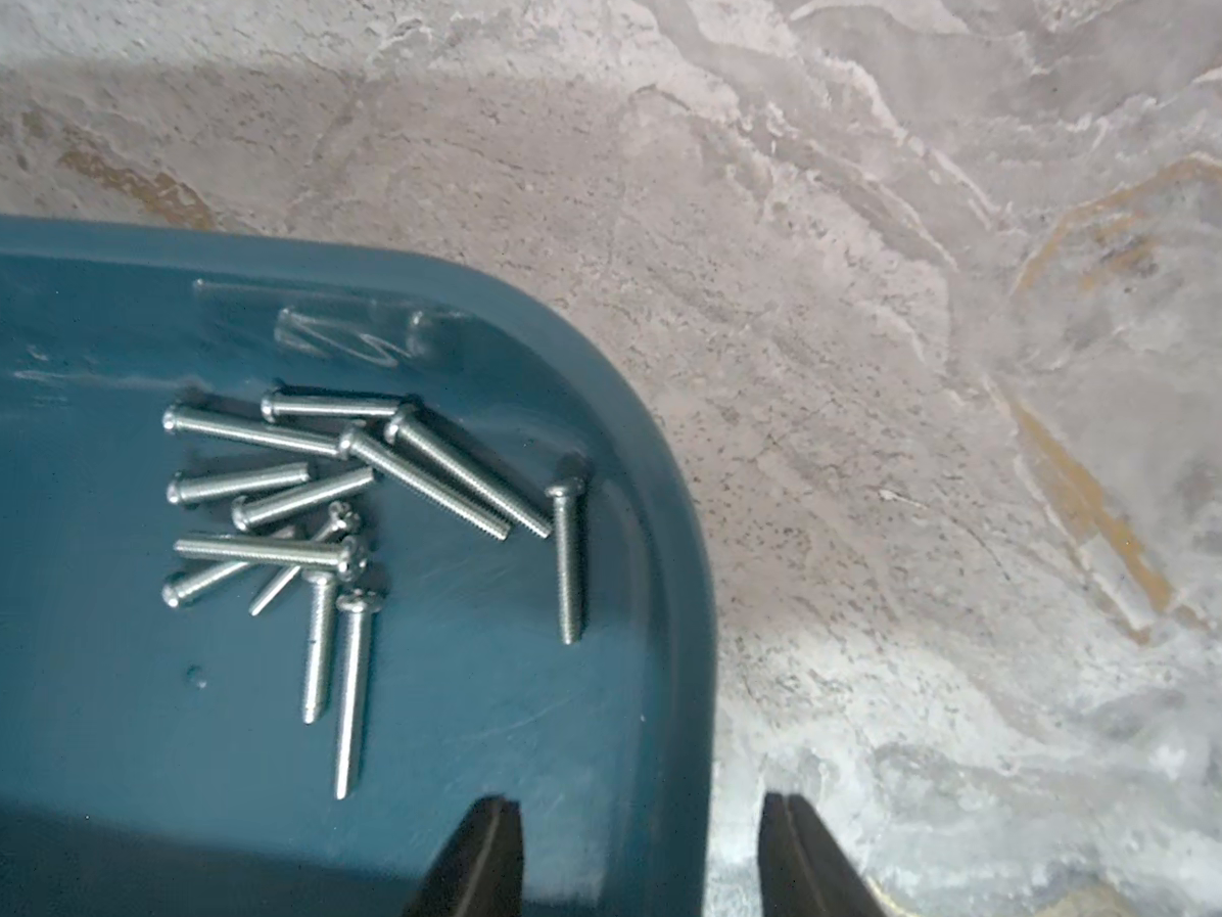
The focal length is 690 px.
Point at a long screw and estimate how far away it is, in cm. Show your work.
Position in the image: (403, 429)
Edge pixels: (391, 416), (512, 520)
Size in pixels = √((512 − 391)² + (520 − 416)²) = 160 px
True size ≈ 3.4 cm
Distance from the camera = focal length × true size ÷ size in pixels = 690 × 3.4 ÷ 160 = 14.7 cm
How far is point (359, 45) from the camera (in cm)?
17.0
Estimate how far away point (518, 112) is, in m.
0.164
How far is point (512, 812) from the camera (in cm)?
9.1
